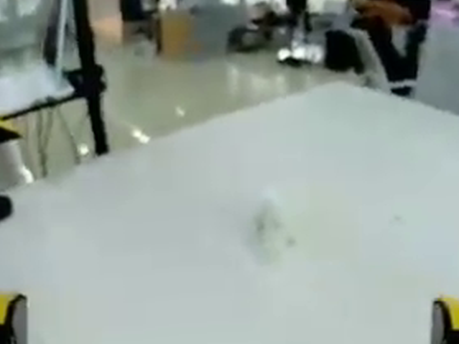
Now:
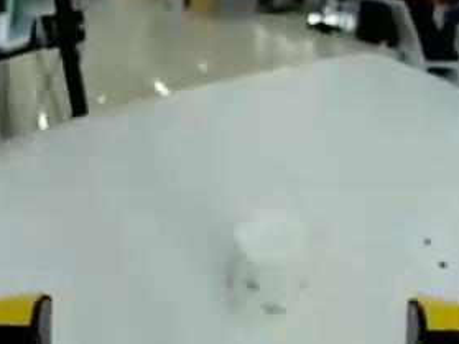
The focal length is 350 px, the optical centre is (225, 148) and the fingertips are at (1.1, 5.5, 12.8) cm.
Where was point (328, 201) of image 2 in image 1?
[315, 190]
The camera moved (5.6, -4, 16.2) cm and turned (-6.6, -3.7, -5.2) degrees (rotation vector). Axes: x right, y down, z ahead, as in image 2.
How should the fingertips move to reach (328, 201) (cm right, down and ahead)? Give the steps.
In image 1: (315, 190)
Lens distortion: small
Corrected for the turn = (315, 190) rotated by (6.6, 3.7, 5.2) degrees = (336, 159)
Parallax in y = 159 − 201 = -42 px
Pixels from centre = 159 − 148 = 11 px
Depth = (focal length × move down − pixels from centre × move ahead) ÷ parallax = (350 × (-4) − 11 × 16.2) ÷ (-42) = (-1400 − 178.2) ÷ (-42) = -1578.2 ÷ (-42) = 37.6 cm
Right of the camera ≈ 11.4 cm
Down from the camera ≈ 5.9 cm
Offset = (right, down, depth) − fingertips = (11.4, 5.9, 37.6) − (1.1, 5.5, 12.8) = (10.3, 0.4, 24.8) cm
If I closed now, would that point be between the fingertips? no
